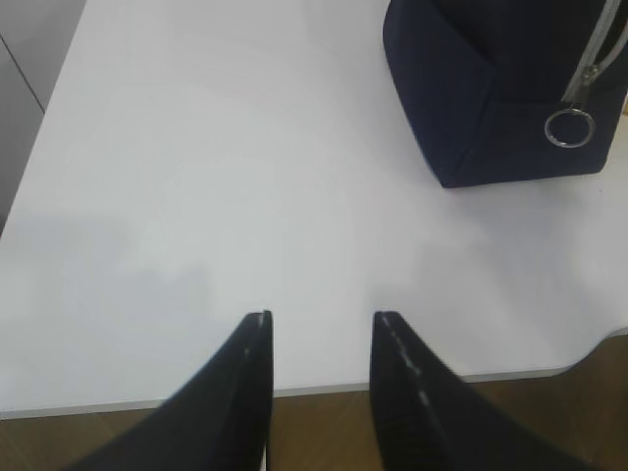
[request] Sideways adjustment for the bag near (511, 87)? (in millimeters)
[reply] right: 127 millimeters
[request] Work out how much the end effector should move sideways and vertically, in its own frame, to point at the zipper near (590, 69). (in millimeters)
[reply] right: 173 millimeters, up: 51 millimeters
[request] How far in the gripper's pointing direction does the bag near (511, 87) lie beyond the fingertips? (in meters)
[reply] 0.23 meters
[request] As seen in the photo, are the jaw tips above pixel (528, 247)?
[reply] no
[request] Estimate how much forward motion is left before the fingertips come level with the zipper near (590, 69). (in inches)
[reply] 9 inches
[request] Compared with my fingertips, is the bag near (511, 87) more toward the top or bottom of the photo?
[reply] top
